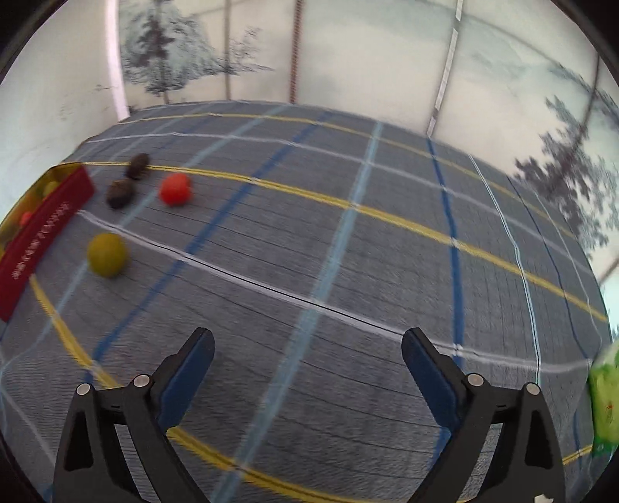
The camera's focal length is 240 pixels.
camera to the surface at x=364, y=71 distance pls
In metres, please. 0.558 m.
Depth to the surface at x=185, y=118, please. In metres, please. 0.392 m.
Depth reading at the surface at x=318, y=262? In metres, please. 0.173 m.
